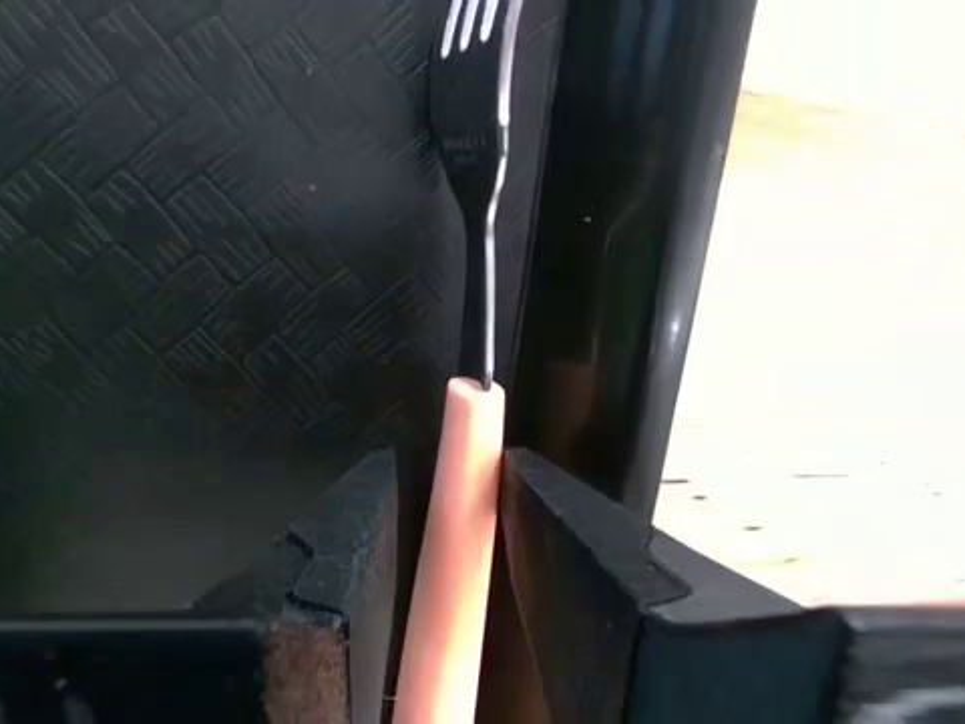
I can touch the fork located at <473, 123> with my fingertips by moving 0.00 metres to the right, 0.05 metres up and 0.01 metres forward.
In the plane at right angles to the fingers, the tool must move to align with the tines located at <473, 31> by 0.00 metres to the right and 0.07 metres up.
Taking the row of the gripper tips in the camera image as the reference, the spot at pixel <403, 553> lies below it.
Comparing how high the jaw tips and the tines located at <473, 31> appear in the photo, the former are lower.
